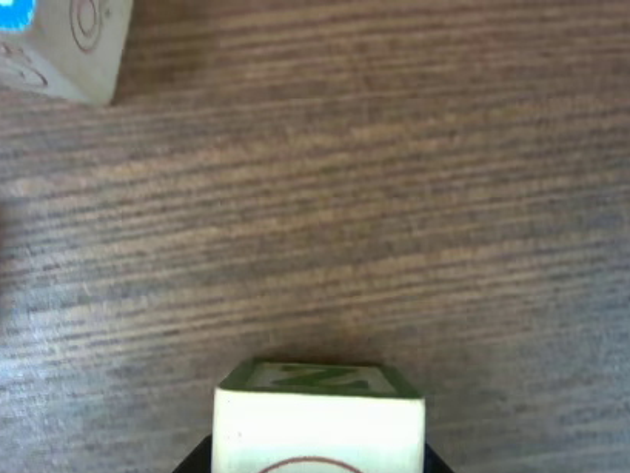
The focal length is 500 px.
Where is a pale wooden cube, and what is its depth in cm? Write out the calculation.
Pixel: (316, 424)
Edge pixels: (213, 457), (422, 457)
Span in the image = 422 - 213 = 209 px
Actual span ≈ 3.1 cm
Depth = focal length · actual span / span in the image = 500 · 3.1 / 209 = 7.4 cm
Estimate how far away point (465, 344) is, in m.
0.101
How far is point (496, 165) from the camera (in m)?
0.102
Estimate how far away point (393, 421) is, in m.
0.074
